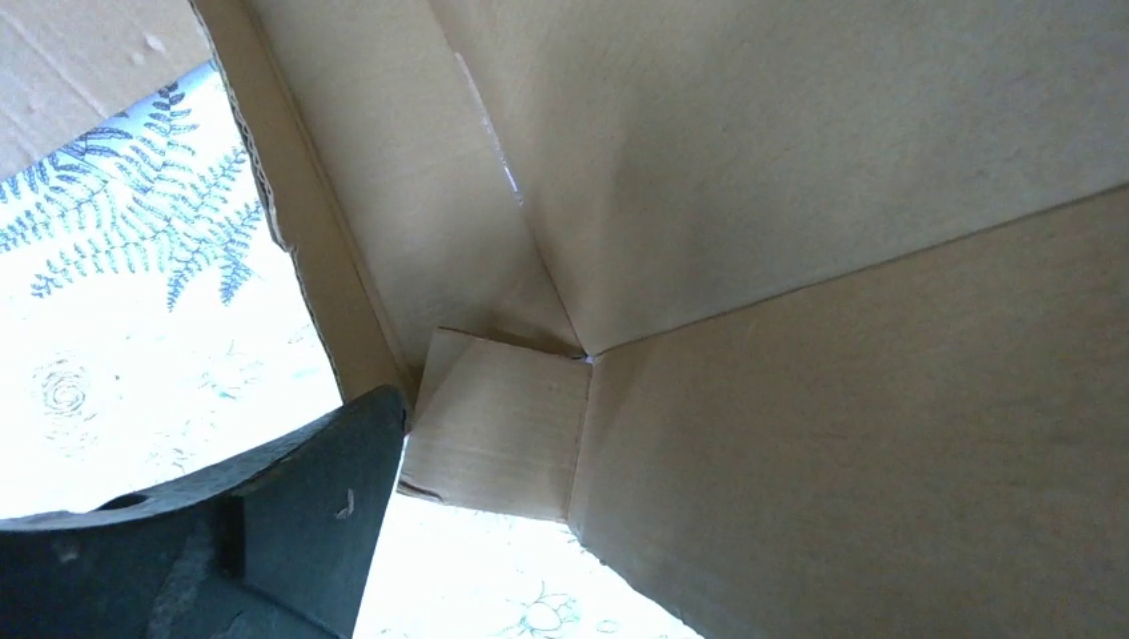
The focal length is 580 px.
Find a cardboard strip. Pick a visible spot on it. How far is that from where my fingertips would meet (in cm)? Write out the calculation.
Where the fingertips would meet: at (567, 397), depth ≈ 14.9 cm
Cardboard strip: at (503, 393), depth ≈ 18.7 cm
Forward = object depth - fingertip depth = 18.7 - 14.9 = 3.8 cm
Right of the fingertips ≈ -2.1 cm
Down from the fingertips ≈ 0.3 cm
Total distance = √(forward² + right² + down²) = √(3.8² + (-2.1)² + 0.3²) = 4.4 cm
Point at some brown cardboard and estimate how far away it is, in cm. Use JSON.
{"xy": [92, 52], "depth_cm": 19.5}
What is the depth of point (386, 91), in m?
0.19
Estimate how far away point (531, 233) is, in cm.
20.3
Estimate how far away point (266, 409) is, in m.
0.20
